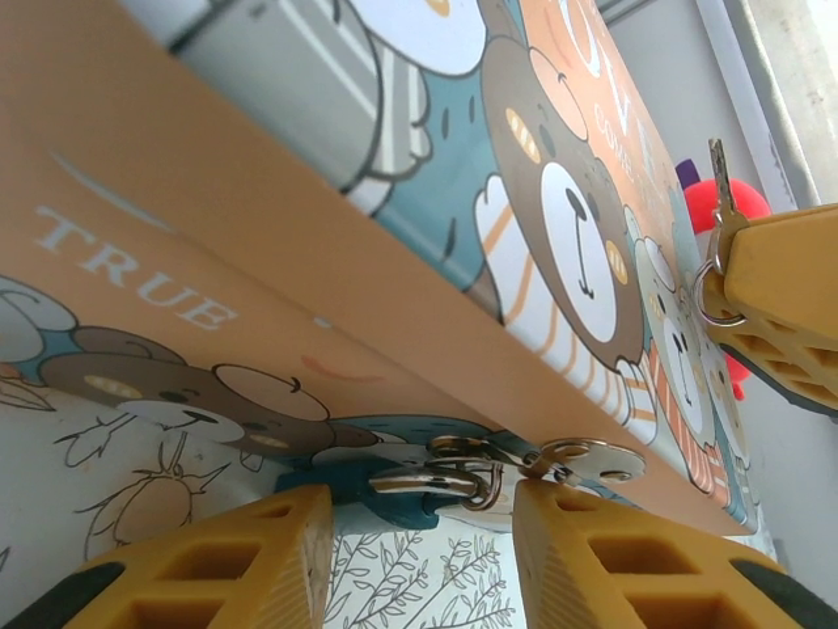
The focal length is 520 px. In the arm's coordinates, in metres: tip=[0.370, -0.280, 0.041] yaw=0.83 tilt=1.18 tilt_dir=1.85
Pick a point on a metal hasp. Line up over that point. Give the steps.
Metal hasp: pixel (589, 461)
Going straight down, the gripper lands at: (423, 506)
Error right in the picture ≈ -0.003 m
Error up in the picture ≈ 0.003 m
Picture right, in the arm's axes = (cos(yaw), sin(yaw)) = (cos(0.83), sin(0.83)) = (0.675, 0.738)
Picture up, in the arm's axes = (-sin(yaw), cos(yaw)) = (-0.738, 0.675)
Move = error right × picture right + error up × picture up = -0.003 × (0.675, 0.738) + 0.003 × (-0.738, 0.675) = (-0.004, 0.000) m
New position = tip + move = (0.370, -0.280) + (-0.004, 0.000) = (0.366, -0.280) m
Length of the move = √((-0.004)² + 0.000²) = 0.004 m
Lined up before moving (within 0.02 m)? 0.004 < 0.02, so yes
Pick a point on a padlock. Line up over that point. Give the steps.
Padlock: pixel (411, 509)
Going straight down, the gripper lands at: (423, 506)
Error right in the picture ≈ 0.003 m
Error up in the picture ≈ 0.000 m
Picture right, in the arm's axes = (cos(yaw), sin(yaw)) = (cos(0.83), sin(0.83)) = (0.675, 0.738)
Picture up, in the arm's axes = (-sin(yaw), cos(yaw)) = (-0.738, 0.675)
Move = error right × picture right + error up × picture up = 0.003 × (0.675, 0.738) + 0.000 × (-0.738, 0.675) = (0.002, 0.002) m
New position = tip + move = (0.370, -0.280) + (0.002, 0.002) = (0.372, -0.278) m
Length of the move = √(0.002² + 0.002²) = 0.003 m
Lined up before moving (within 0.02 m)? 0.003 < 0.02, so yes
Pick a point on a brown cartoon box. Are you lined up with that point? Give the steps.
Brown cartoon box: pixel (262, 249)
Going straight down, the gripper lands at: (423, 506)
Error right in the picture ≈ -0.059 m
Error up in the picture ≈ 0.013 m
Picture right, in the arm's axes = (cos(yaw), sin(yaw)) = (cos(0.83), sin(0.83)) = (0.675, 0.738)
Picture up, in the arm's axes = (-sin(yaw), cos(yaw)) = (-0.738, 0.675)
Move = error right × picture right + error up × picture up = -0.059 × (0.675, 0.738) + 0.013 × (-0.738, 0.675) = (-0.049, -0.035) m
New position = tip + move = (0.370, -0.280) + (-0.049, -0.035) = (0.321, -0.315) m
Length of the move = √((-0.049)² + (-0.035)²) = 0.060 m
Lined up (within 0.02 m)? 0.060 ≥ 0.02, so no
